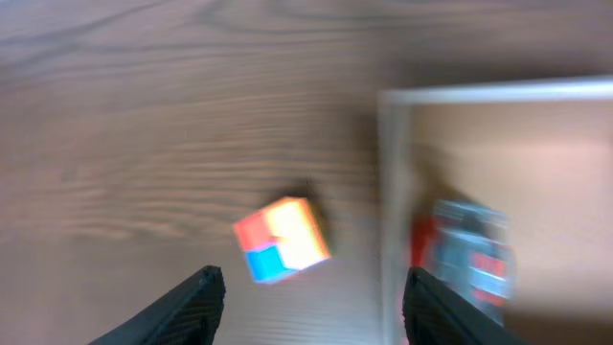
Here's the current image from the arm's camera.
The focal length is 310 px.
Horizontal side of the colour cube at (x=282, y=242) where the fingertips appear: right
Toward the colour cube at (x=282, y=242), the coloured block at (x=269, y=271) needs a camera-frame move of 1 cm to the right, 2 cm up and 0 cm forward.
